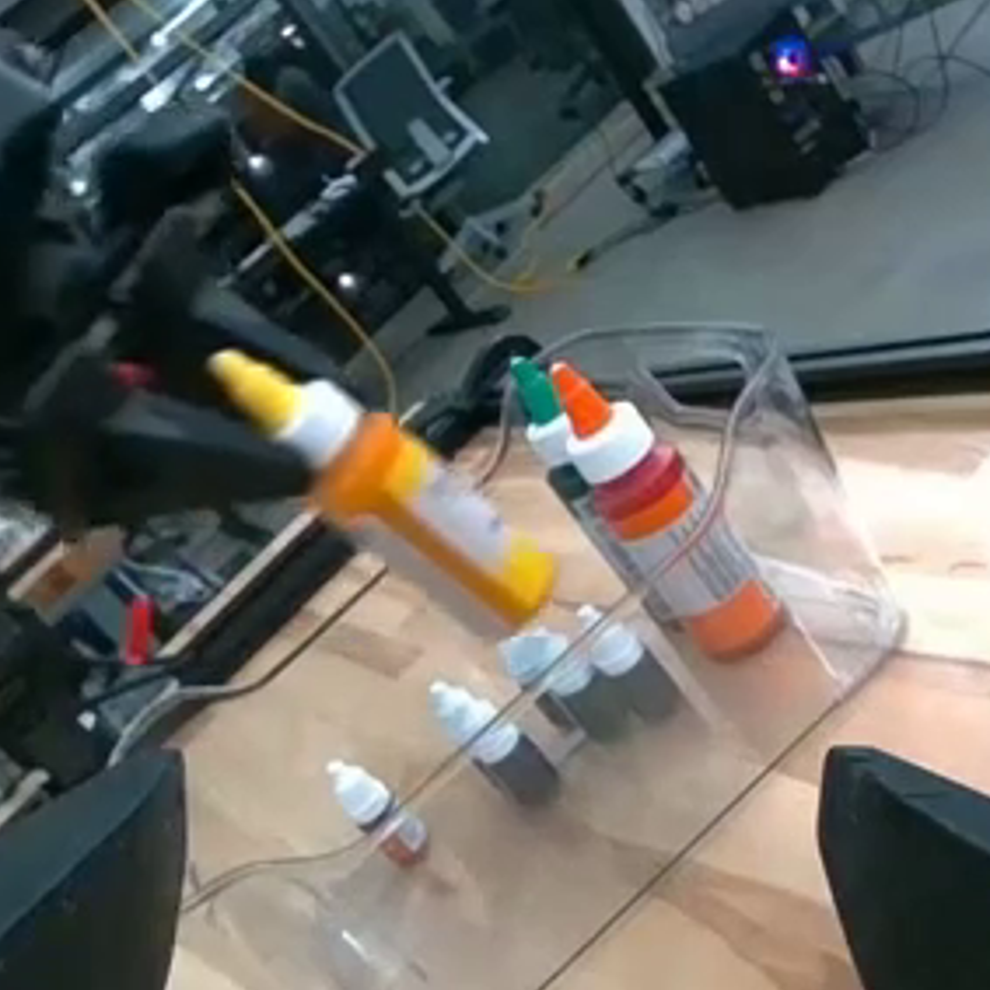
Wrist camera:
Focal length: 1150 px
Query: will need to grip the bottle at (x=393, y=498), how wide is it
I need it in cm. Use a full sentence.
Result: The bottle at (x=393, y=498) is roughly 3.3 centimetres across.
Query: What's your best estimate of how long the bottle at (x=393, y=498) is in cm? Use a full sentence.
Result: A ruler laid along the bottle at (x=393, y=498) would read about 12.2 centimetres.
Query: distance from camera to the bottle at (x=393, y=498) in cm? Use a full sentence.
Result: The depth of the bottle at (x=393, y=498) is 32.5 centimetres.
